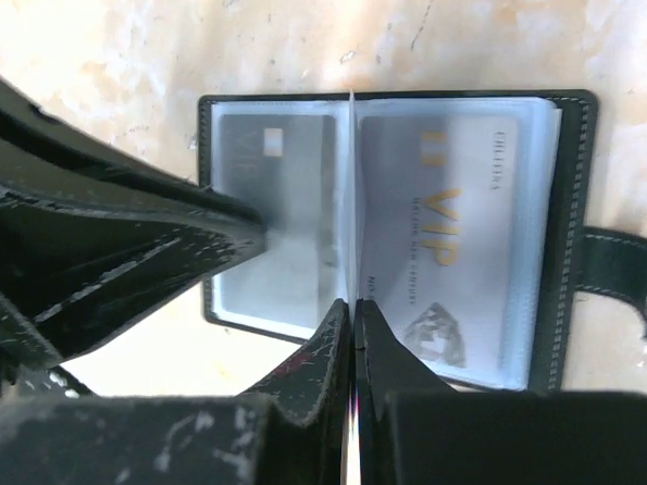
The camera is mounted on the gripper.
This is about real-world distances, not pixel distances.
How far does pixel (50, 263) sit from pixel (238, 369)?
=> 10.5 centimetres
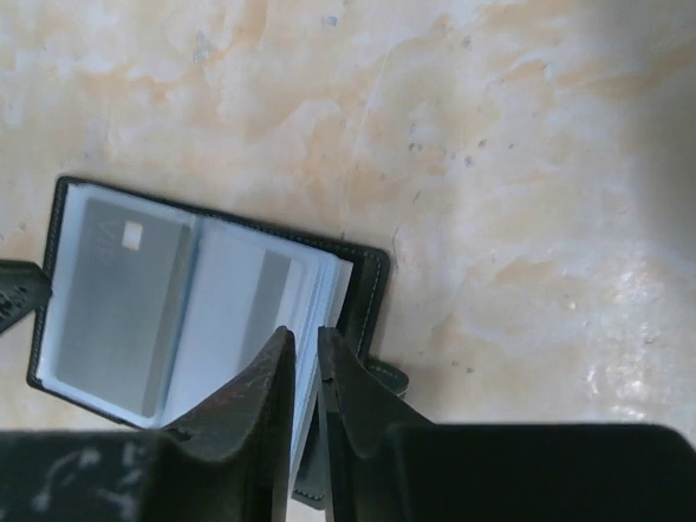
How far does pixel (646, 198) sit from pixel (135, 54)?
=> 21.4 centimetres
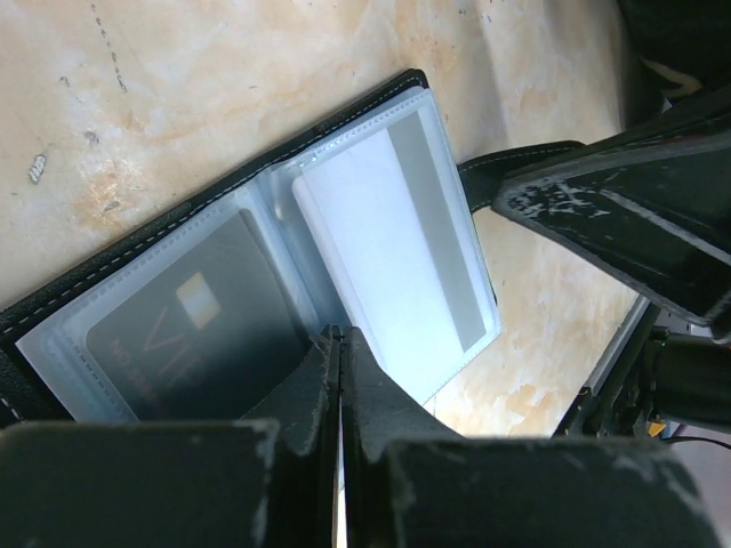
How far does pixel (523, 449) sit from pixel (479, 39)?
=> 20.7 centimetres
